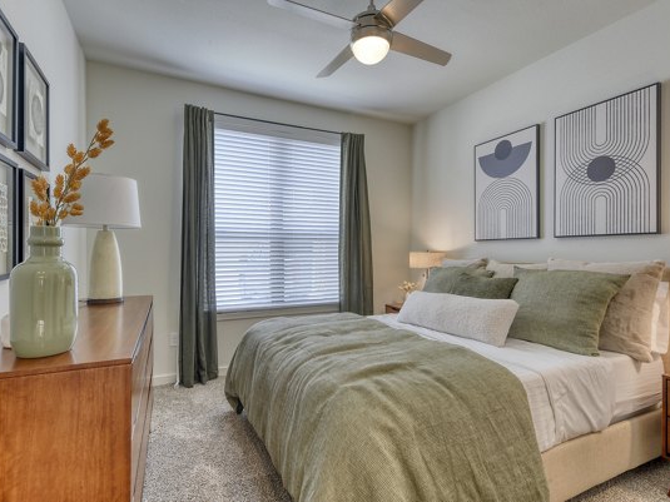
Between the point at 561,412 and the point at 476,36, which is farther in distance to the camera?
the point at 476,36

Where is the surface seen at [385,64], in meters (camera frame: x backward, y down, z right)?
(-3.01, -1.54, 0.41)

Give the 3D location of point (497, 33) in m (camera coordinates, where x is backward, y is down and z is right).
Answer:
(-2.59, -1.53, 1.14)

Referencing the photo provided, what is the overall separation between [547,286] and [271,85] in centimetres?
277

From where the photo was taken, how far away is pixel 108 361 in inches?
35.2

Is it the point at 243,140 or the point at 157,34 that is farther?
the point at 243,140

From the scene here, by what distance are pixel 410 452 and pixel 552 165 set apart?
256 cm

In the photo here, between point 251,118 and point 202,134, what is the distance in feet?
1.75

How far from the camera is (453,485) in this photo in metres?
1.25

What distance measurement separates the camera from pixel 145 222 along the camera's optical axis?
3.10 metres

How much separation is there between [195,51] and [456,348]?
2785 mm

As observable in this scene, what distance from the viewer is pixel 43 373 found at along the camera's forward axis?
2.74 feet

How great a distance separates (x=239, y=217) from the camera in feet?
11.4

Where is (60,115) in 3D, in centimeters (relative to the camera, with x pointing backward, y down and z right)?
(-215, -82, -167)

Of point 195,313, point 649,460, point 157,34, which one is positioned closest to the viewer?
point 649,460

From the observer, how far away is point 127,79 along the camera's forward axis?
119 inches

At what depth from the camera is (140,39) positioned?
2.60 metres

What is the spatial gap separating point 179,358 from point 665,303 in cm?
342

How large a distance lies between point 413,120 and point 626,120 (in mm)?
2231

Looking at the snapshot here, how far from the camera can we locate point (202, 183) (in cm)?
316

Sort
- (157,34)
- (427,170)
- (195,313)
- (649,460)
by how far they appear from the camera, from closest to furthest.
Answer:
(649,460)
(157,34)
(195,313)
(427,170)

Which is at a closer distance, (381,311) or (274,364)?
(274,364)

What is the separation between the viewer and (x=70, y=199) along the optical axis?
1.02 m
